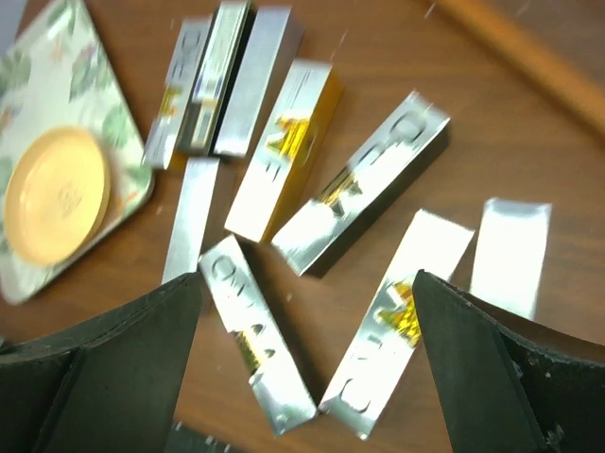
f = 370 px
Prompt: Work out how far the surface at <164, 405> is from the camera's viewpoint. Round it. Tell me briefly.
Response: I'd estimate 4 inches.

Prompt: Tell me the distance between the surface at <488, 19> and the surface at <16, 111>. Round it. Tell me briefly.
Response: Best guess: 28 inches.

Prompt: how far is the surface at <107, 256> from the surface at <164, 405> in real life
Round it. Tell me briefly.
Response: That's roughly 17 inches.

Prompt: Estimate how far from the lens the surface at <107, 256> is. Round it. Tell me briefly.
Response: Roughly 19 inches.

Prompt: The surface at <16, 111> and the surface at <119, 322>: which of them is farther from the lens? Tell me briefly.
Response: The surface at <16, 111>, by depth.

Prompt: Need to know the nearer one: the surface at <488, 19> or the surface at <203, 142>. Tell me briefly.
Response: Should be the surface at <488, 19>.

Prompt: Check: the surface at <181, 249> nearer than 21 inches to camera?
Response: Yes.

